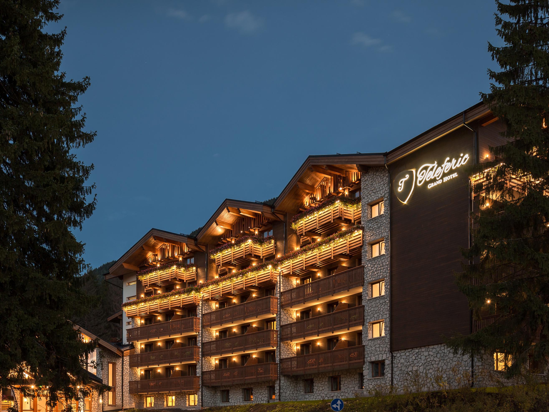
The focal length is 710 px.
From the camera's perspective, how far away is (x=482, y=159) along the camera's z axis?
3475 centimetres

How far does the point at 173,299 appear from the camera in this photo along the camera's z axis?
59.8 metres

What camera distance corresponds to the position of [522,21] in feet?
93.7

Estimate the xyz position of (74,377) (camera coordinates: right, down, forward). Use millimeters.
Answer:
(-6861, 5874, 24150)

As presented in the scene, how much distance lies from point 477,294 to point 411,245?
42.3ft

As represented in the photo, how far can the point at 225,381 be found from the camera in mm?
52920

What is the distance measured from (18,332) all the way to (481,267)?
1674cm

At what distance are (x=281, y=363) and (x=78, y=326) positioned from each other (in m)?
23.4

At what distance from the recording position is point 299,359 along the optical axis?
45724 millimetres

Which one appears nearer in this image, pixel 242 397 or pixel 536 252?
pixel 536 252

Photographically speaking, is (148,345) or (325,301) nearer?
(325,301)

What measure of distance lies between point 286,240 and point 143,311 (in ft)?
64.0

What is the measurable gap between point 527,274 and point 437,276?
715cm

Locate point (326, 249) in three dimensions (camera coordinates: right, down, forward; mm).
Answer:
(3328, 2794, 44938)

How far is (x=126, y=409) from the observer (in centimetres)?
5925

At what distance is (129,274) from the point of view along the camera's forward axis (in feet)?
223

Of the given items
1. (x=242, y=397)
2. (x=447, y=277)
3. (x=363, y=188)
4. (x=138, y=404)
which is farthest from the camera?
(x=138, y=404)

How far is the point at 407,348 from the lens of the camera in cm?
3747

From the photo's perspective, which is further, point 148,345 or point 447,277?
point 148,345

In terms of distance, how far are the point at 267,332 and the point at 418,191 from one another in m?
16.5

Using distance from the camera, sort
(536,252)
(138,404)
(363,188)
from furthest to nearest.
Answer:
1. (138,404)
2. (363,188)
3. (536,252)

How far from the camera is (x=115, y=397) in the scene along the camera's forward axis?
2507 inches

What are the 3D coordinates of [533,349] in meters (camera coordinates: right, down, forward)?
(9.16, 5.08, 24.80)
